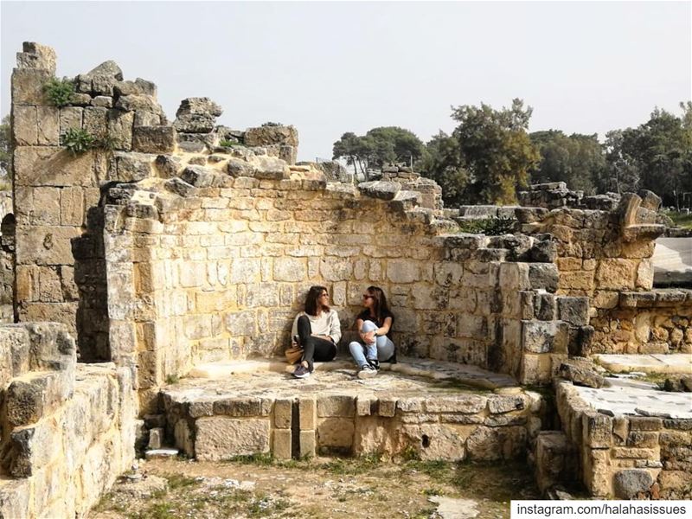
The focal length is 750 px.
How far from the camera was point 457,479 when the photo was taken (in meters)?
6.96

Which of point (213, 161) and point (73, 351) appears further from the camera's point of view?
point (213, 161)

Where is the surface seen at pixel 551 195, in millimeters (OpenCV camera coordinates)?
(3657, -1132, 13281)

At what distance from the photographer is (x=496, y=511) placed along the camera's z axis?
20.2 ft

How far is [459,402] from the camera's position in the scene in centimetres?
743

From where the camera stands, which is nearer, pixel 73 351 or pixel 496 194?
pixel 73 351

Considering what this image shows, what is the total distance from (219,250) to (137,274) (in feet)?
4.57

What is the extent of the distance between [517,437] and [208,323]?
3.93 meters

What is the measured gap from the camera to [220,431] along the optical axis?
7.45 metres

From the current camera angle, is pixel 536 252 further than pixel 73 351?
Yes

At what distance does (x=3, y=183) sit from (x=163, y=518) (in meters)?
22.6

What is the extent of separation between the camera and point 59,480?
16.1ft

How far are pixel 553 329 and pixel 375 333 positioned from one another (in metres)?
2.18

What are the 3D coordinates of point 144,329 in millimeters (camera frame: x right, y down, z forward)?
(-2156, 756, 8000)

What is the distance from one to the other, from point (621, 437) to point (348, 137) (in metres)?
56.8

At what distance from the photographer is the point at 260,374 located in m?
8.87

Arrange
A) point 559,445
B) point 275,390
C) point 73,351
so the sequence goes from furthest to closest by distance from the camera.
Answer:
point 275,390 → point 559,445 → point 73,351

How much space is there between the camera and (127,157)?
8.82m

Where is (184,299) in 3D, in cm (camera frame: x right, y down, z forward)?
(-192, 48, 886)

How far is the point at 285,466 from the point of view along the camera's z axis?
7309 millimetres

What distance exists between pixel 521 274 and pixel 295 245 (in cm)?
305

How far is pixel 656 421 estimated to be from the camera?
6.00m

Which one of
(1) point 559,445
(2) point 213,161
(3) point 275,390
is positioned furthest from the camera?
(2) point 213,161
